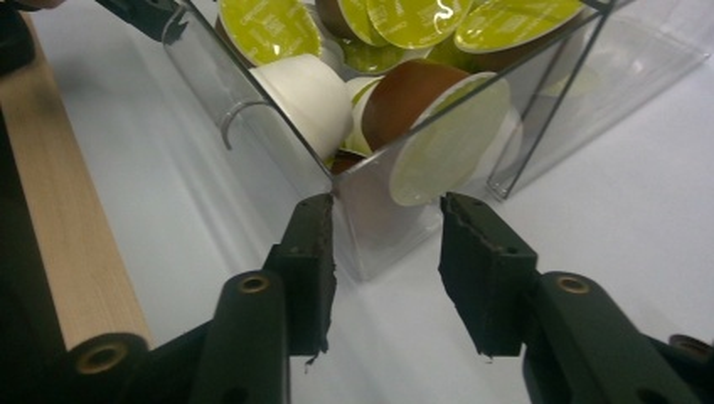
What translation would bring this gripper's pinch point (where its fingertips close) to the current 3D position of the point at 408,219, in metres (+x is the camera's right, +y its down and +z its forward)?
(0.014, -0.001, 0.044)

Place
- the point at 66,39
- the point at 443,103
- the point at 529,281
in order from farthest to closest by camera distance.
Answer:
the point at 66,39
the point at 443,103
the point at 529,281

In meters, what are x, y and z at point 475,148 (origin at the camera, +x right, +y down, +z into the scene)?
(0.045, -0.020, 0.136)

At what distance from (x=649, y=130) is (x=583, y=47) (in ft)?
0.47

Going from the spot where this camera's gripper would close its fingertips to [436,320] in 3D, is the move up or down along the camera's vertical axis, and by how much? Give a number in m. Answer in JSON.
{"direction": "down", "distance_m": 0.046}

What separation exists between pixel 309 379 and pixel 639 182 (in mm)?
202

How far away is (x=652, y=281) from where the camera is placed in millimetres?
172

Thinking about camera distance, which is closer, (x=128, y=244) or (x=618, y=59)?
(x=128, y=244)

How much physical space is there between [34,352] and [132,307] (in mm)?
49

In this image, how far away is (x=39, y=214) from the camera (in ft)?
0.71

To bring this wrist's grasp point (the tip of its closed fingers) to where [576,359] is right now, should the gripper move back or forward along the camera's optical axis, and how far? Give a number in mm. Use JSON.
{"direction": "back", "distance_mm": 58}

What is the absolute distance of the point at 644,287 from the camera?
0.562 ft

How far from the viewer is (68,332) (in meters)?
0.18

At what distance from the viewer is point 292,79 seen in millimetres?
135

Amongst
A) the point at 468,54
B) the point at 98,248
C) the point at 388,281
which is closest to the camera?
the point at 468,54

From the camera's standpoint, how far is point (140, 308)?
18.1 cm

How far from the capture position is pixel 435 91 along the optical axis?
0.351 ft

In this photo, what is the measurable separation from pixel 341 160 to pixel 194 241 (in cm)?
9.9

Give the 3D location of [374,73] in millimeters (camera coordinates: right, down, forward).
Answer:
(10, -70, 197)

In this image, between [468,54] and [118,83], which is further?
[118,83]

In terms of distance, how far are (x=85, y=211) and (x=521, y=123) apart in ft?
0.78

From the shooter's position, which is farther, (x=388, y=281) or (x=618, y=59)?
(x=618, y=59)

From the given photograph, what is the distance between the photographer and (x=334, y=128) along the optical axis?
141 millimetres

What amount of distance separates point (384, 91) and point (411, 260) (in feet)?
0.31

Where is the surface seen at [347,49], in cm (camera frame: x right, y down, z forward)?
(-0.4, -8.4, 19.9)

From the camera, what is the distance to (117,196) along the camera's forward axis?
21.7cm

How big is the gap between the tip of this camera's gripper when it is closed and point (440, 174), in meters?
0.04
